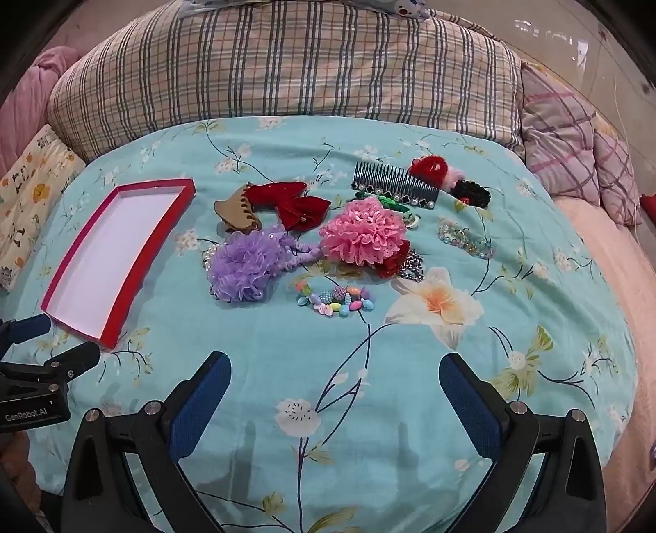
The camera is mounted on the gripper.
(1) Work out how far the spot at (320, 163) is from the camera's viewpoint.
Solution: 14.8 in
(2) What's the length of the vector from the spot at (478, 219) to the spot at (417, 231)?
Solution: 3.8 in
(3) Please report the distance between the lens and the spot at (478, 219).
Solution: 11.7 in
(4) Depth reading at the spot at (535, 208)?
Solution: 13.3 in
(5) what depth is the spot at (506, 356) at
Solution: 7.0 in
